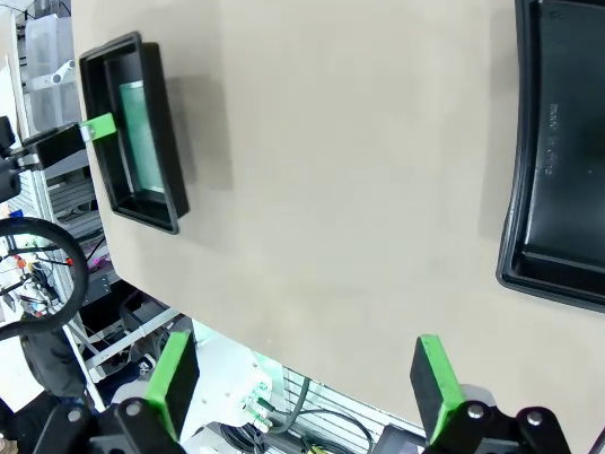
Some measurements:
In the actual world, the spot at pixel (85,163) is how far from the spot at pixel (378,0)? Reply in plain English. The distance separating the spot at pixel (85,163) and the spot at pixel (378,0) is roughly 153 cm.
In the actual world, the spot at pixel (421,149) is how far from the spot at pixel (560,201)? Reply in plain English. The distance separating the spot at pixel (421,149) and the spot at pixel (560,201) is roughly 10 cm.
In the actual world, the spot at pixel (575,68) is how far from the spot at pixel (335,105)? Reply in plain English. The distance separating the spot at pixel (575,68) and the spot at pixel (335,105) is roughly 17 cm.
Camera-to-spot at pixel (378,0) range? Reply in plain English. The camera's distance to the spot at pixel (378,0) comes out to 24 cm.
